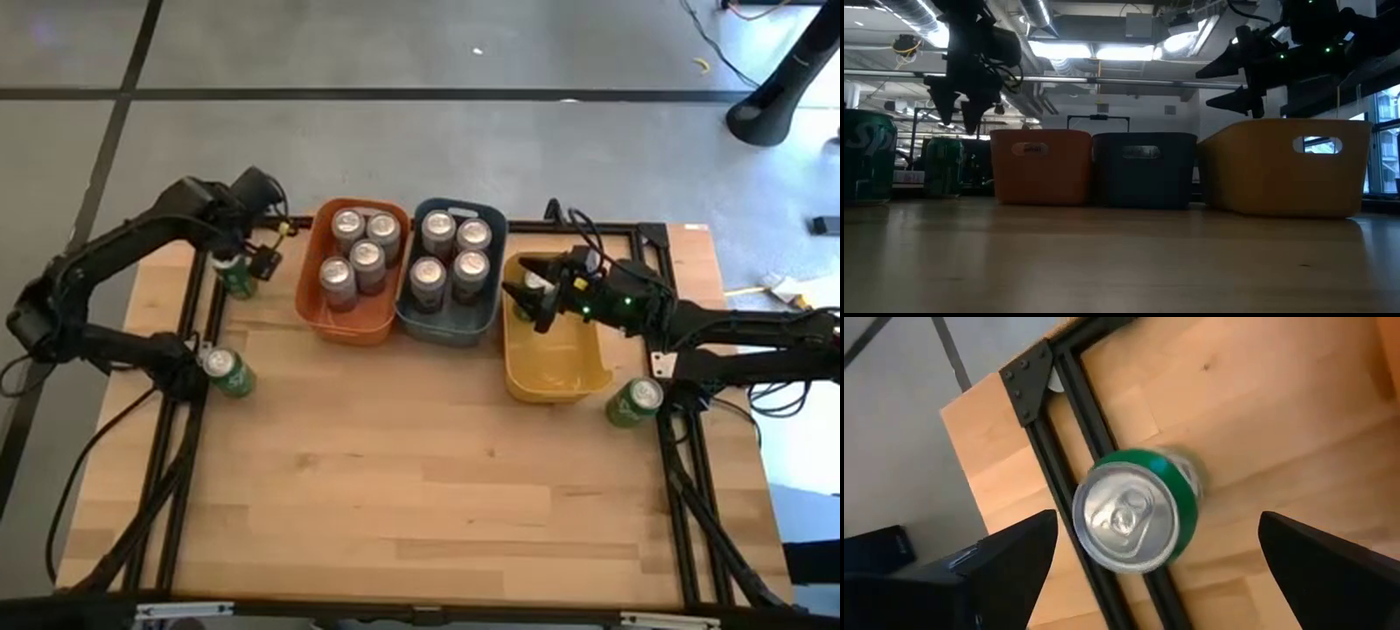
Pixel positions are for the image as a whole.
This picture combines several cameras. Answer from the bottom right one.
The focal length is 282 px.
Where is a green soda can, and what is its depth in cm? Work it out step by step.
Pixel: (1126, 518)
Edges: (1072, 510), (1198, 510)
Apparent span = 1198 - 1072 = 126 px
Physical span ≈ 6.5 cm
Depth = focal length * physical span / apparent span = 282 * 6.5 / 126 = 14.5 cm
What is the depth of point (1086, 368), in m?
0.262
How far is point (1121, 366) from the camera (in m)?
0.250
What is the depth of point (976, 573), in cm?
6.1
